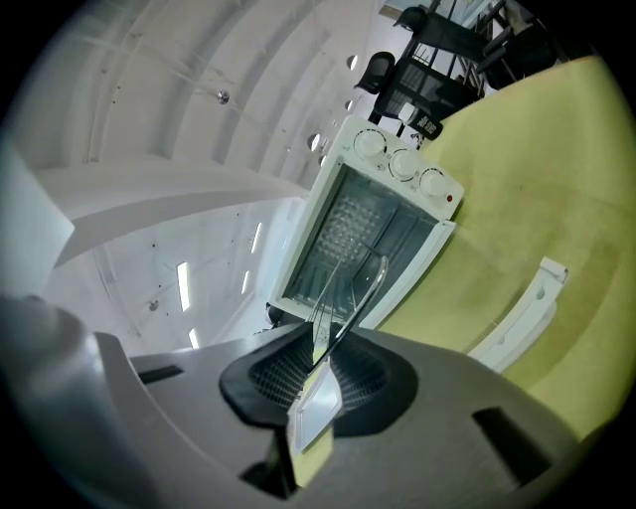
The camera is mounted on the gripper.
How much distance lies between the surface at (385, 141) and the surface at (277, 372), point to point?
Somewhere around 31 cm.
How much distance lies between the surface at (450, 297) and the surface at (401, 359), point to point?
Somewhere around 22 cm.
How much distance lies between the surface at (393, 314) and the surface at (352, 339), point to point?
Somewhere around 29 cm.
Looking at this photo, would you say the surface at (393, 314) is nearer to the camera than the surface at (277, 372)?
No.
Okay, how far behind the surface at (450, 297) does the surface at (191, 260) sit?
292 cm, approximately.
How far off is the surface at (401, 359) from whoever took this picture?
About 5 cm.
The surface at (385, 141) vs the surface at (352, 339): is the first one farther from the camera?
Yes.
